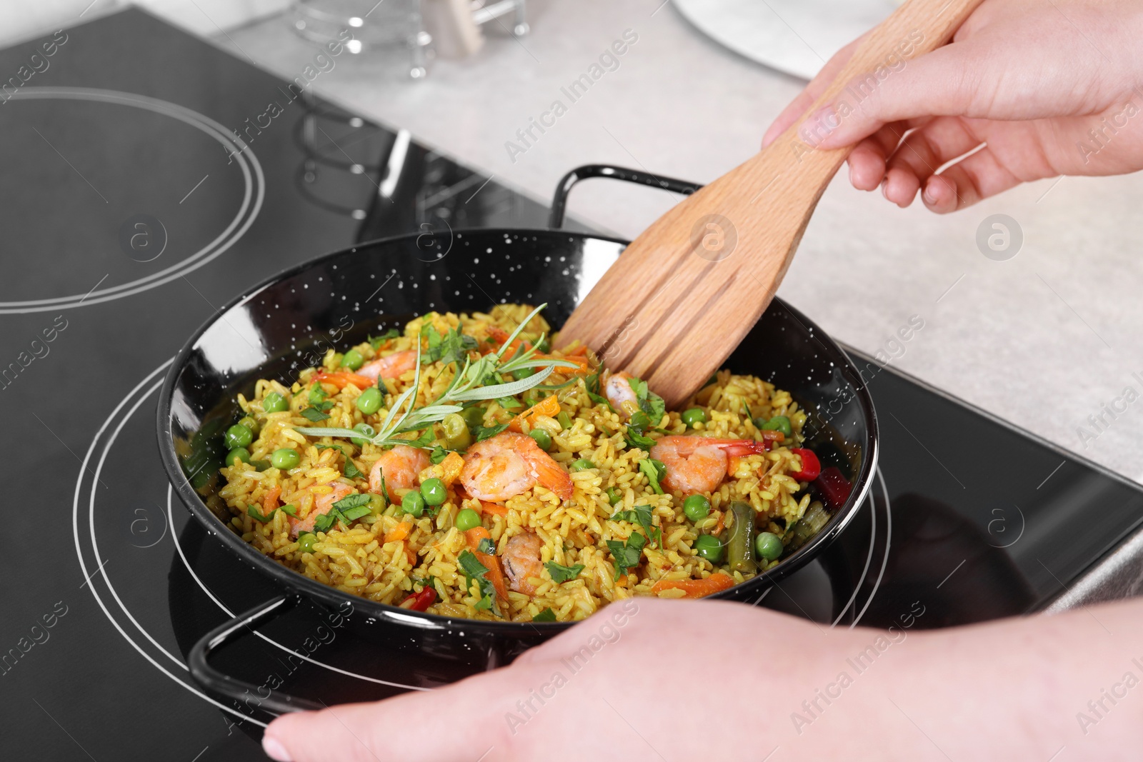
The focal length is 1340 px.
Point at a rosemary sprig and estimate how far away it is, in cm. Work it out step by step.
Position in the image: (457, 390)
Edges: (300, 432), (574, 363)
Apparent span = sqrt((574 - 300)**2 + (432 - 363)**2) = 283 px
Physical span ~ 10.3 cm
Distance from the camera = focal length * physical span / apparent span = 1340 * 10.3 / 283 = 48.8 cm
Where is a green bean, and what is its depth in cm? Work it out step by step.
Position in the image: (742, 538)
Edges: (741, 500), (742, 573)
Apparent span = sqrt((742 - 741)**2 + (573 - 500)**2) = 73 px
Physical span ~ 2.5 cm
Distance from the camera = focal length * physical span / apparent span = 1340 * 2.5 / 73 = 45.9 cm
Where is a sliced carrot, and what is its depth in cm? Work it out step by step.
Position in the image: (696, 585)
Edges: (651, 588), (733, 583)
Apparent span = sqrt((733 - 651)**2 + (588 - 583)**2) = 82 px
Physical span ~ 2.7 cm
Distance from the camera = focal length * physical span / apparent span = 1340 * 2.7 / 82 = 44.1 cm
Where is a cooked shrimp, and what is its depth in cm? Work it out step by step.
Position in the image: (511, 468)
Edges: (464, 465), (571, 476)
Apparent span = sqrt((571 - 464)**2 + (476 - 465)**2) = 108 px
Physical span ~ 3.7 cm
Distance from the camera = focal length * physical span / apparent span = 1340 * 3.7 / 108 = 45.9 cm
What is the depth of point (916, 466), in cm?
52.7
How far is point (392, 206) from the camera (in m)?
0.678
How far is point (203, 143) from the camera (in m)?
0.709
